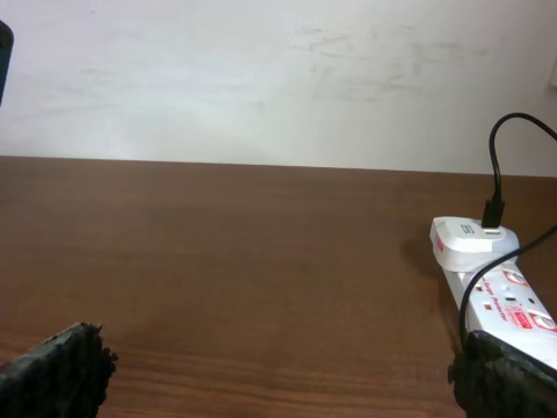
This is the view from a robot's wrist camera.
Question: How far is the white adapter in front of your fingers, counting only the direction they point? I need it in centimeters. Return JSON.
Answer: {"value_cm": 16.9}

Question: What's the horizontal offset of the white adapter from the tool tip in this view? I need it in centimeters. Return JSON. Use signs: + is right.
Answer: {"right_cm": 18.0}

